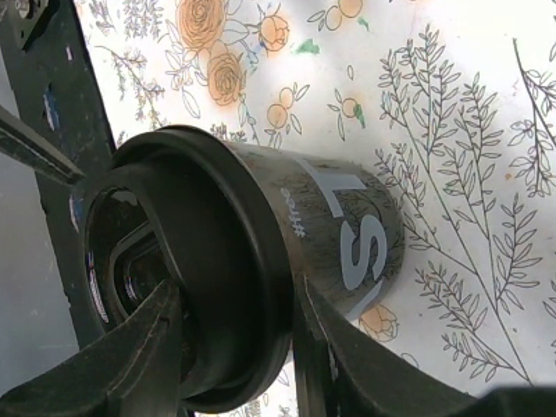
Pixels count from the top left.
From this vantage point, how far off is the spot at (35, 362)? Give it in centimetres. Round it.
50
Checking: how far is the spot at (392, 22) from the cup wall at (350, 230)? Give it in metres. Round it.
0.09
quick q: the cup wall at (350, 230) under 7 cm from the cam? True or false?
False.
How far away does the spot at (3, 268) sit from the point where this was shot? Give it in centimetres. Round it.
53
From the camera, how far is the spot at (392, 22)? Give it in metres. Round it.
0.22
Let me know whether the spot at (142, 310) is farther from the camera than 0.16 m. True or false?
False.
